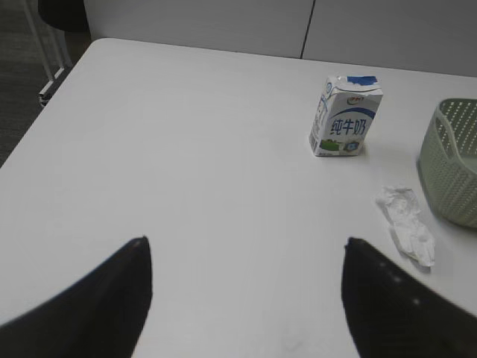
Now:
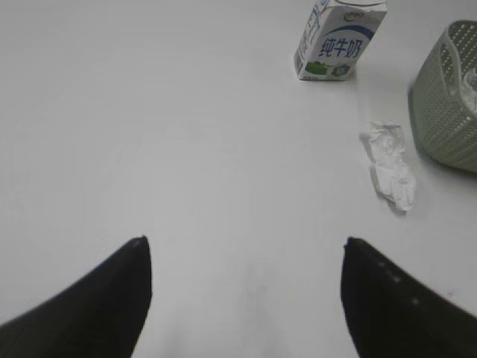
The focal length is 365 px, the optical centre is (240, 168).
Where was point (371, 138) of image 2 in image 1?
[386, 202]
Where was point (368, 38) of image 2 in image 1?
[371, 117]
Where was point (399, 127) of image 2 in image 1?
[411, 190]
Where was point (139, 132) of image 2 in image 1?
[177, 204]
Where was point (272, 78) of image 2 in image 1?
[291, 156]
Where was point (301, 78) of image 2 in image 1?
[317, 155]
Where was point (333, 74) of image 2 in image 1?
[345, 150]
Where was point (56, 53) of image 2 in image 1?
[110, 144]
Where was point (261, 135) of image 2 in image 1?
[284, 203]
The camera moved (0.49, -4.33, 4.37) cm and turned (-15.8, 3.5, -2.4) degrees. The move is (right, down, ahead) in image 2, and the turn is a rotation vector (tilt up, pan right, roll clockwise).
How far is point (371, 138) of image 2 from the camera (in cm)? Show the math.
In image 1: (386, 202)
Lens distortion: small
Corrected for the turn = (386, 202) rotated by (15.8, -3.5, 2.4) degrees = (363, 106)
Shift in y = 106 - 138 = -32 px
Pixels from centre = 106 - 168 = -62 px
Depth = (focal length * move down - pixels from centre * move ahead) / shift = (365 * (-4.33) - (-62) * 4.37) / (-32) = (-1580.45 - (-270.94)) / (-32) = -1309.51 / (-32) = 40.9 cm
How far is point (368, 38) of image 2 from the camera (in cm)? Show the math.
In image 1: (371, 117)
Lens distortion: small
Corrected for the turn = (371, 117) rotated by (15.8, -3.5, 2.4) degrees = (360, 15)
Shift in y = 15 - 38 = -23 px
Pixels from centre = 15 - 168 = -153 px
Depth = (focal length * move down - pixels from centre * move ahead) / shift = (365 * (-4.33) - (-153) * 4.37) / (-23) = (-1580.45 - (-668.61)) / (-23) = -911.84 / (-23) = 39.6 cm
